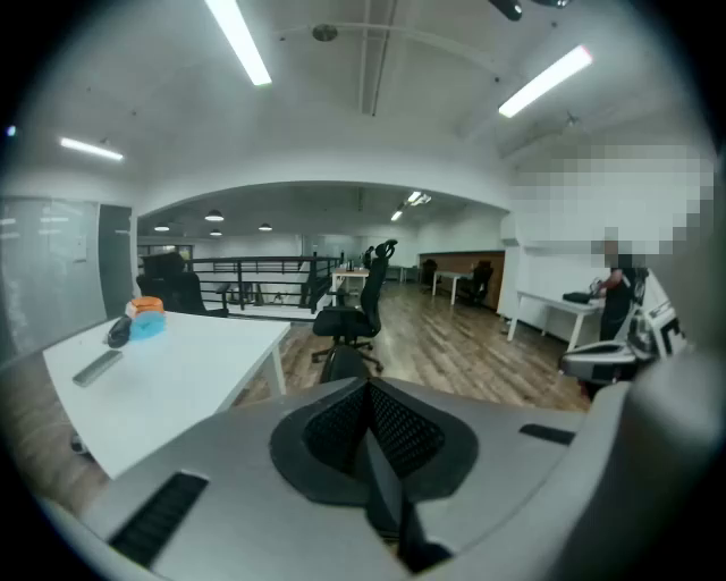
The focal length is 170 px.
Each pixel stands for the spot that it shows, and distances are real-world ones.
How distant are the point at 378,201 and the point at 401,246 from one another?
1.80 metres

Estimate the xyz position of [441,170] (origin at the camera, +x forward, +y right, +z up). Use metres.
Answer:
(2.448, 1.318, 2.101)

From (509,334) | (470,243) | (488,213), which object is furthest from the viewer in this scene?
(470,243)

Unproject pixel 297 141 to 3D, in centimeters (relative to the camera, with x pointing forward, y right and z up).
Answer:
(220.5, -113.4, 253.5)

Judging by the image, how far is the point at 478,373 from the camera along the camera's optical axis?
146.2cm

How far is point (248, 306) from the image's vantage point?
293.8 centimetres

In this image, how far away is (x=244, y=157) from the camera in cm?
217.7

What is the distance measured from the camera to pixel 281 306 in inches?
122.69

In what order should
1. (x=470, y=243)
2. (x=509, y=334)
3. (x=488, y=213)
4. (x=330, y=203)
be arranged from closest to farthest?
1. (x=509, y=334)
2. (x=488, y=213)
3. (x=470, y=243)
4. (x=330, y=203)

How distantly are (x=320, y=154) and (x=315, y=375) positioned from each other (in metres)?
3.11

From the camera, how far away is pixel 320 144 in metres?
2.25

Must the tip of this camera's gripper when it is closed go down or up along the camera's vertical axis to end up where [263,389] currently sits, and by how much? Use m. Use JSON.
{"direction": "down", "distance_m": 0.732}

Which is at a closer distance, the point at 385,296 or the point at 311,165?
the point at 311,165

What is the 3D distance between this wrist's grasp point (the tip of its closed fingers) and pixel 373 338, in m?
2.17

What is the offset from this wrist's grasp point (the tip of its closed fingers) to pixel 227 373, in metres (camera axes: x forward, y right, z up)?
(0.195, -0.322, -0.133)

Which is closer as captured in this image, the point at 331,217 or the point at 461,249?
the point at 461,249

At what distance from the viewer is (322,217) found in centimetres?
560.1

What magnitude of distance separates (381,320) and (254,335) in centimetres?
250.1

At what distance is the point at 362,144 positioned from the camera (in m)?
2.29

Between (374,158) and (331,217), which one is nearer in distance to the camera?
(374,158)

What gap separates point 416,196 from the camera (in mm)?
4444

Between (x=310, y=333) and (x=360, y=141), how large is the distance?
3.13 m

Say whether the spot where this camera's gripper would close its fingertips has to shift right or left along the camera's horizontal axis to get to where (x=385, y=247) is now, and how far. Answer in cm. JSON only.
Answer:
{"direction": "right", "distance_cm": 17.3}

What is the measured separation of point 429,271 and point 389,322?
3.43m

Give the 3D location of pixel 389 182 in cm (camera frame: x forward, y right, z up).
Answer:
(244.7, 38.6, 176.3)

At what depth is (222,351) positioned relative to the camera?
0.38 m

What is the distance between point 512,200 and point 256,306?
5.52 metres
